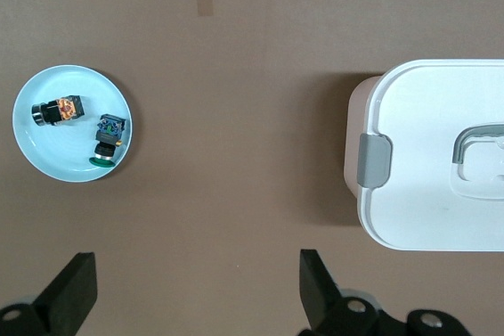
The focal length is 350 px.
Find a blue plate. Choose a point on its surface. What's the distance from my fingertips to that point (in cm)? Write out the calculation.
Where the fingertips would meet: at (200, 257), depth ≈ 16.4 cm
Blue plate: at (60, 150), depth ≈ 55.5 cm
Forward = object depth − fingertip depth = 55.5 − 16.4 = 39.1 cm
Right of the fingertips ≈ -25.1 cm
Down from the fingertips ≈ -2.5 cm
Total distance = √(forward² + right² + down²) = √(39.1² + (-25.1)² + (-2.5)²) = 46.5 cm
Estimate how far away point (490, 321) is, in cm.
61.7
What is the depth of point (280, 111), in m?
0.552
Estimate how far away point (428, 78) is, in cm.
39.2
